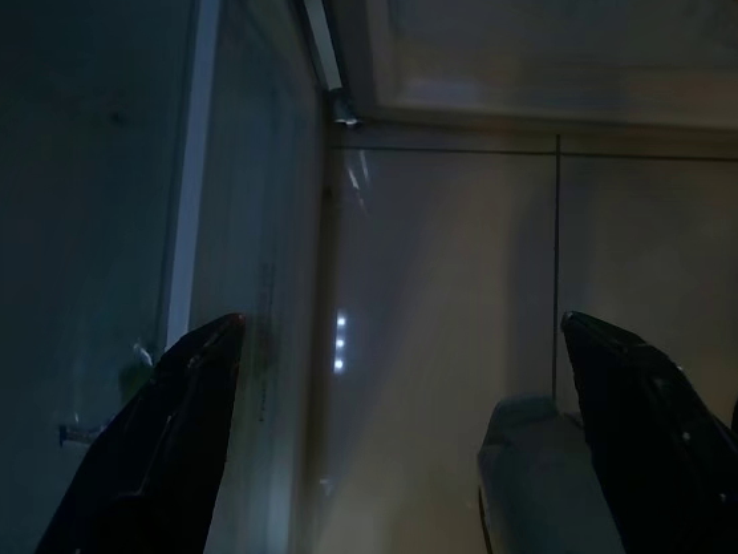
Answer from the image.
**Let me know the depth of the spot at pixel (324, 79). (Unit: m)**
0.49 m

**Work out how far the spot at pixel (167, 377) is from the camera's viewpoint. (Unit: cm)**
8 cm

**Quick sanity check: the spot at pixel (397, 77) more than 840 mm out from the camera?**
no

